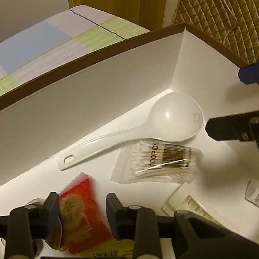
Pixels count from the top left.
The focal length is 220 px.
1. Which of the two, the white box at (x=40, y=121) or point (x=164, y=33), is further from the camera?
Point (x=164, y=33).
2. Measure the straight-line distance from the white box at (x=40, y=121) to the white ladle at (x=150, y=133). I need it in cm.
12.5 cm.
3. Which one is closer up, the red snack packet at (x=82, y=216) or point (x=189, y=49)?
The red snack packet at (x=82, y=216).
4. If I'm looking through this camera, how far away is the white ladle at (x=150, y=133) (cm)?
25.9 cm.
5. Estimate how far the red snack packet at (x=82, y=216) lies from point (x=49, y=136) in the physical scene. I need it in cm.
8.9 cm.
